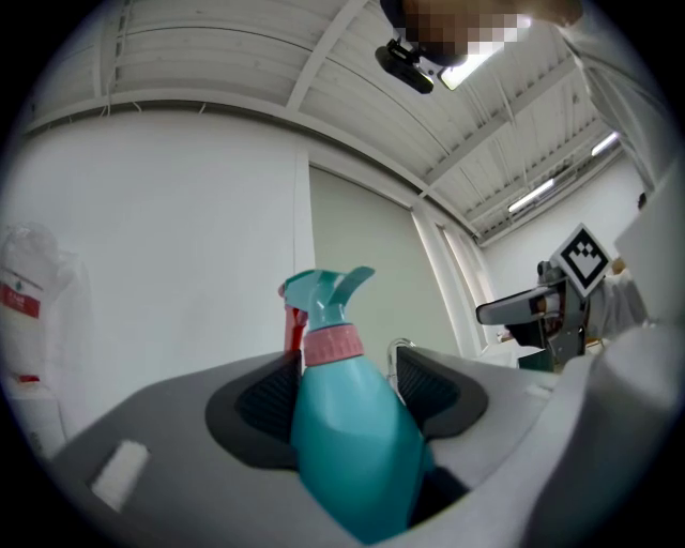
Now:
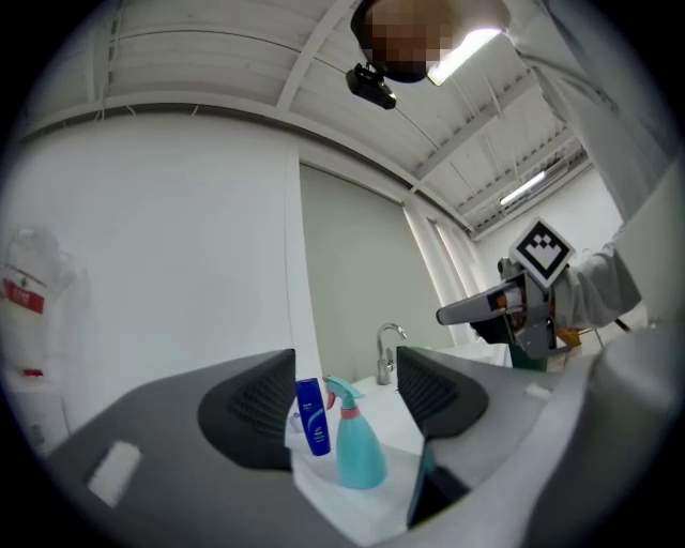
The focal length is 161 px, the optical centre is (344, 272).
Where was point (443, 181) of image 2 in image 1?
[452, 186]
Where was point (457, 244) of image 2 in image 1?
[464, 250]
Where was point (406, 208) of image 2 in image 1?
[414, 213]
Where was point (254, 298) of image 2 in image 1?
[261, 308]
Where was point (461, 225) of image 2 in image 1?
[469, 231]
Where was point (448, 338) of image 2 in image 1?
[454, 346]
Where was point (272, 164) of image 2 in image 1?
[281, 165]
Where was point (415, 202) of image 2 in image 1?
[424, 208]
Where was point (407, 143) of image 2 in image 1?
[417, 148]
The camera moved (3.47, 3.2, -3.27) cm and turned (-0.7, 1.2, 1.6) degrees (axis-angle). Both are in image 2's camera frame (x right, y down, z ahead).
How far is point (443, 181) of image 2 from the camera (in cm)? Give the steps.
Match in image 1: (452, 186)
Lens distortion: too large to triangulate
Estimated depth ≈ 210.6 cm
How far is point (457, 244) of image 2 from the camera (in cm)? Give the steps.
Match in image 1: (464, 250)
Lens distortion: too large to triangulate
Estimated depth ≈ 225.7 cm
